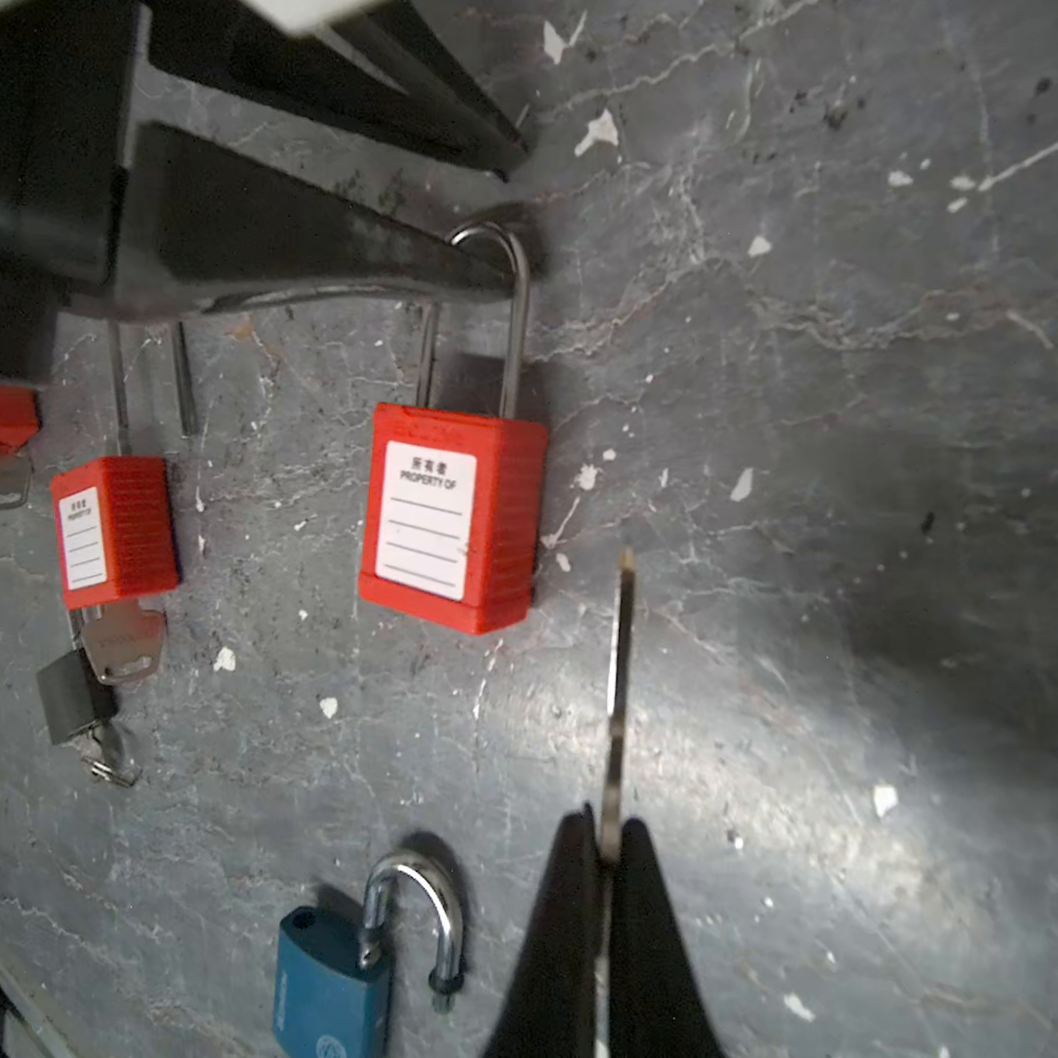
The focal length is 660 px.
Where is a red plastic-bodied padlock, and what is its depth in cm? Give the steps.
Pixel: (458, 469)
Edge pixels: (374, 417), (548, 435)
Size in pixels = sqrt((548 - 374)^2 + (435 - 417)^2) = 175 px
Physical size ≈ 4.2 cm
Depth = focal length * physical size / size in pixels = 660 * 4.2 / 175 = 15.8 cm
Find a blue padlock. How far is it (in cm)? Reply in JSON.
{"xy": [334, 962], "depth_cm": 18.6}
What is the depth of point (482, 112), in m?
0.136
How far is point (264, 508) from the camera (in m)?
0.211
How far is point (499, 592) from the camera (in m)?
0.151
